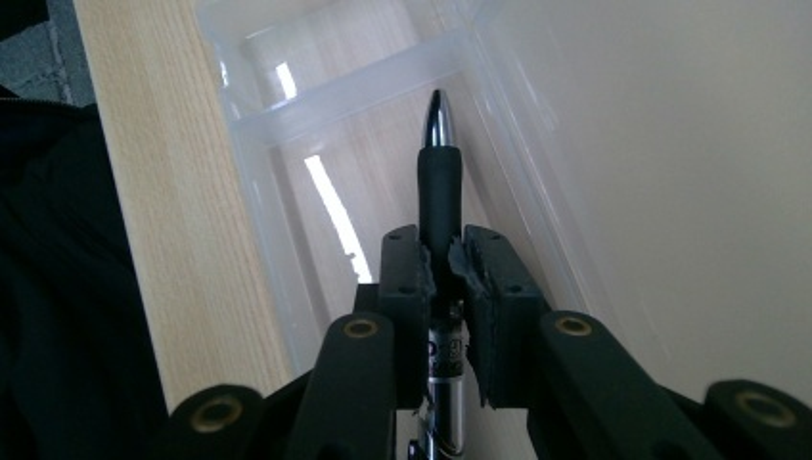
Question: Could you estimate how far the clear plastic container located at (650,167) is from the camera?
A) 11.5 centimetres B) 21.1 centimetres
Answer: A) 11.5 centimetres

